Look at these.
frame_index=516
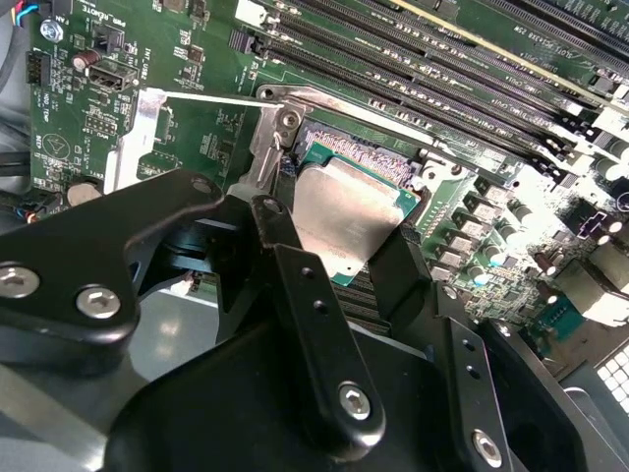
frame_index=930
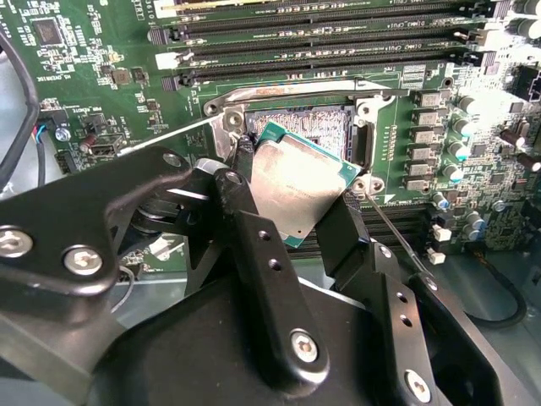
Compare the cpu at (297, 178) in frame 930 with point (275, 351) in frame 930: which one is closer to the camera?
The closer one is point (275, 351) in frame 930.
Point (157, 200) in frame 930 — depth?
Somewhere near 10.5 centimetres.
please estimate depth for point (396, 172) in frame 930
I'd estimate 20.3 centimetres.
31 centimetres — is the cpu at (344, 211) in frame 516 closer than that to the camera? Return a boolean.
true
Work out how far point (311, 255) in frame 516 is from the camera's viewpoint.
Somewhere near 9.7 centimetres.
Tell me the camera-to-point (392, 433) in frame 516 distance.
Maybe 7.0 centimetres.
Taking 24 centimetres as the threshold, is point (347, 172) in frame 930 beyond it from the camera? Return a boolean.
false
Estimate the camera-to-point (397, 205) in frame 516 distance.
That's 15.0 centimetres.
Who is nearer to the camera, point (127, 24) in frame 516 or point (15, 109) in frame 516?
The closer one is point (127, 24) in frame 516.
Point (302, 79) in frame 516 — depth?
16.2 centimetres or so.
